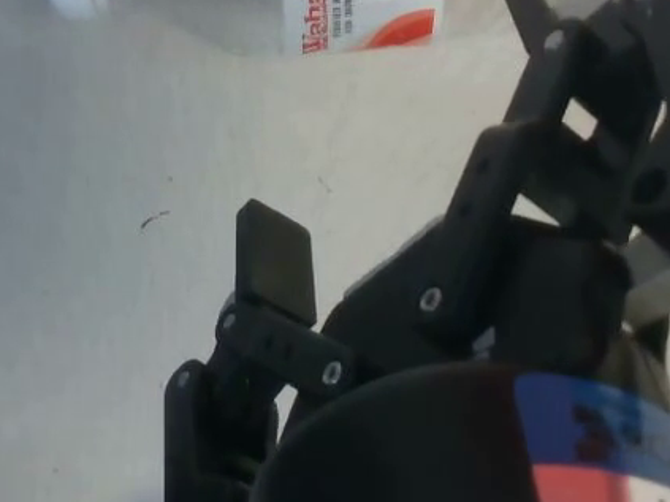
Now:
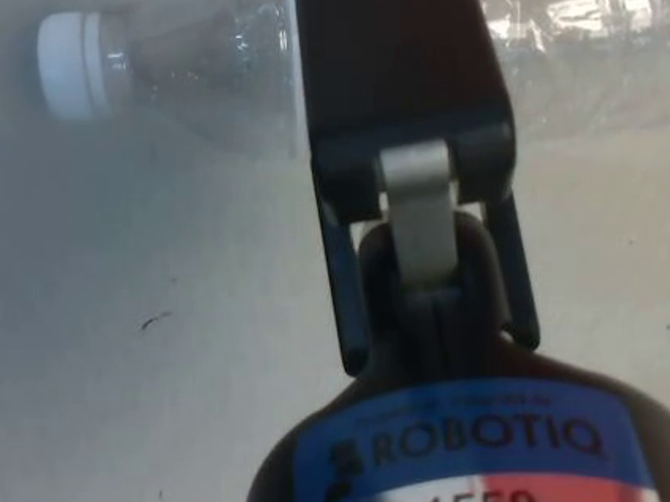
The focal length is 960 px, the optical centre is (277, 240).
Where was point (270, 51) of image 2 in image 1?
out of view
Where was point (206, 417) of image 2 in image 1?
[200, 311]
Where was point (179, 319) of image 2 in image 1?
[174, 216]
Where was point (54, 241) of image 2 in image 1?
[55, 140]
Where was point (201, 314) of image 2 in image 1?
[195, 211]
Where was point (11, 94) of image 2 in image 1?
out of view
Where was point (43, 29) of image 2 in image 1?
out of view
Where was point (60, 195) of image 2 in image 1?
[61, 95]
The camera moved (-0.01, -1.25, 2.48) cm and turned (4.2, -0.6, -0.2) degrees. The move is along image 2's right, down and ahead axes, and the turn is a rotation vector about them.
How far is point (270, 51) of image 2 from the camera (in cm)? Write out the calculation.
In image 1: out of view, so can't triangulate
Depth ≈ 26.3 cm
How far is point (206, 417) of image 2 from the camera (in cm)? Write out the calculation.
In image 1: (200, 311)
Lens distortion: small
Corrected for the turn = (200, 311) rotated by (-4.2, 0.6, 0.2) degrees = (209, 382)
Parallax in y = 382 − 417 = -35 px
Pixels from centre = 382 − 240 = 142 px
Depth = (focal length × move down − pixels from centre × move ahead) / parallax = (960 × (-1.25) − 142 × 2.48) / (-35) = (-1200 − 352.16) / (-35) = -1552.16 / (-35) = 44.3 cm
